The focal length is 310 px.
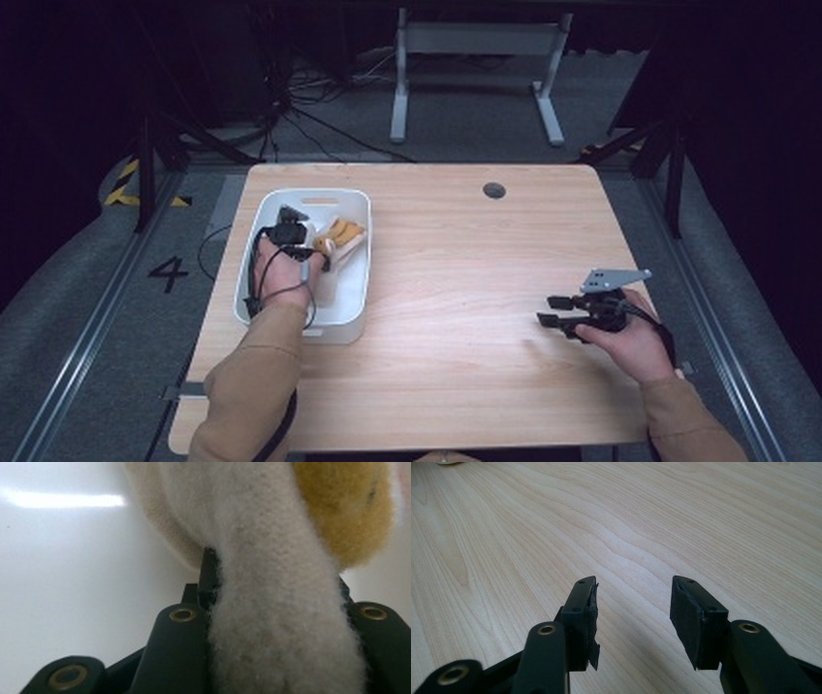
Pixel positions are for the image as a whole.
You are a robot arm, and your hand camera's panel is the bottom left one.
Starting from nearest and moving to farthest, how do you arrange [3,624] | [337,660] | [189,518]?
[337,660] < [189,518] < [3,624]

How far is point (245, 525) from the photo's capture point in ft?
0.247

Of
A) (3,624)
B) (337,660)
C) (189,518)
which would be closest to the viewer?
(337,660)

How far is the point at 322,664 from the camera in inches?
2.37

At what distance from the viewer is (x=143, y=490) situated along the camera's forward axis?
0.117 metres

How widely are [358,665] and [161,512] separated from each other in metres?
0.081

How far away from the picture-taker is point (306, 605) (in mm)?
66

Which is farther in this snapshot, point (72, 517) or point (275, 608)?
point (72, 517)

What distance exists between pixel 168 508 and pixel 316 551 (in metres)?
0.059

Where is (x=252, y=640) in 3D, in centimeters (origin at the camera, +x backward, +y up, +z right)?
(-6.6, -1.3, 1.0)

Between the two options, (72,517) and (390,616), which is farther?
(72,517)

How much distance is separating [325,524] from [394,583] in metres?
0.131

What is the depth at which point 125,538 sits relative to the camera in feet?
0.485

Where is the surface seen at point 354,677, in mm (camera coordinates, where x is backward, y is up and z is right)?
(-59, -20, 30)

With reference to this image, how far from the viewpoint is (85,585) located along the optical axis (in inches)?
5.60

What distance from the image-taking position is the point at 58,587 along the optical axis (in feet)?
0.459

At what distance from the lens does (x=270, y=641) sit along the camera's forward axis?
0.064m

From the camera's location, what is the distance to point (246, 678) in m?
0.063

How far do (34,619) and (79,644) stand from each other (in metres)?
0.020

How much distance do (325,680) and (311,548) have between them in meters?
0.030

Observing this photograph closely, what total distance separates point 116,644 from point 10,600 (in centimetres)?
4.6

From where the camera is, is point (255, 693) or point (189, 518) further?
point (189, 518)

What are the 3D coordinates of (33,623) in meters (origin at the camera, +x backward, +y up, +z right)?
(-0.136, -0.019, -0.071)
